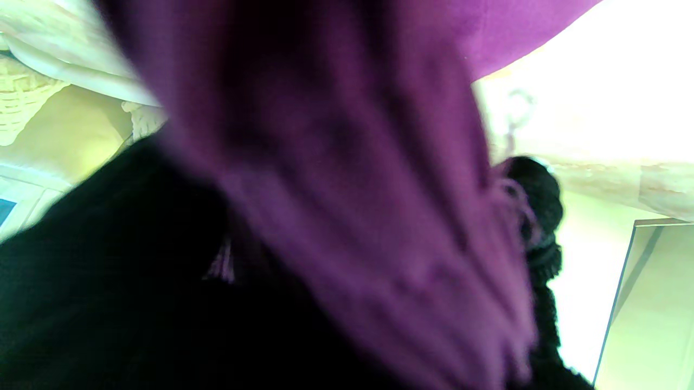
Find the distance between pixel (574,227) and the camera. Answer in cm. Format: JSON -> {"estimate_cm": 47.5}
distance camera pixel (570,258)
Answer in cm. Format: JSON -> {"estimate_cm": 47.8}
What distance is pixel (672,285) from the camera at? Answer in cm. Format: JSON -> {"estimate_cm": 43.8}
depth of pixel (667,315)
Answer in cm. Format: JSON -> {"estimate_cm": 43.7}
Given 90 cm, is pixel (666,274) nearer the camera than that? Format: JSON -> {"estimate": true}
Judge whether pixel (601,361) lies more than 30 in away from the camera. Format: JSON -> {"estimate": false}
